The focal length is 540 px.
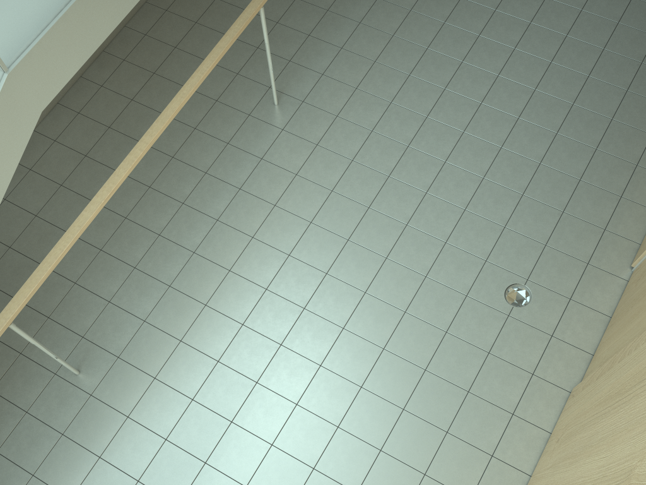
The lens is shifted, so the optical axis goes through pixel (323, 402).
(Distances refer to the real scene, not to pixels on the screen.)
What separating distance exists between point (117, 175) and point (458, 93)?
9.34 ft

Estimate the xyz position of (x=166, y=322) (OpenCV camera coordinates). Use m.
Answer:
(-1.13, -0.58, 3.88)

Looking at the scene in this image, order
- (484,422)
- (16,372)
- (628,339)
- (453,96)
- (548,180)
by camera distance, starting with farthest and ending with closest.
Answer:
(453,96), (548,180), (16,372), (484,422), (628,339)

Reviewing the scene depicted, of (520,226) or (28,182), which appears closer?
(520,226)

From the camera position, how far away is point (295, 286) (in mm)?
3912

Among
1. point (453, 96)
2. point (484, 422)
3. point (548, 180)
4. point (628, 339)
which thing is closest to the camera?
point (628, 339)

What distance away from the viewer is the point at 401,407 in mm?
3607

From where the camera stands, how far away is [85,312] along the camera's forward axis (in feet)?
12.9

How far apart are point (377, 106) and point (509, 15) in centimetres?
147

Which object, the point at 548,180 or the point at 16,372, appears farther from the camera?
the point at 548,180

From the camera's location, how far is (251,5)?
3.58 metres

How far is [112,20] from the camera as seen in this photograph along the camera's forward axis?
2.80 m

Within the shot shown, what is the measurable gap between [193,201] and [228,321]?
1.08m

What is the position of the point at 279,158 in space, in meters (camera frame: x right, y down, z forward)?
(-0.34, -1.94, 4.26)

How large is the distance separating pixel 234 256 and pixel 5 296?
1734 mm

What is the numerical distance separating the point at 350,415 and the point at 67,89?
3.74 metres

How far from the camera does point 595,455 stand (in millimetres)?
2447

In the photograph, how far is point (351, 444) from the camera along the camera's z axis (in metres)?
3.55

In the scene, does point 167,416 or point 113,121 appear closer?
point 167,416

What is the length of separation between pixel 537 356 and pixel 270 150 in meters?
2.61

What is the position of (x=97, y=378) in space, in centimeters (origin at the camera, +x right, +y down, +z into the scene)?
(-159, -17, 377)

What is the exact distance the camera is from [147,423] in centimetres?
366

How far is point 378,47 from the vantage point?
4546mm
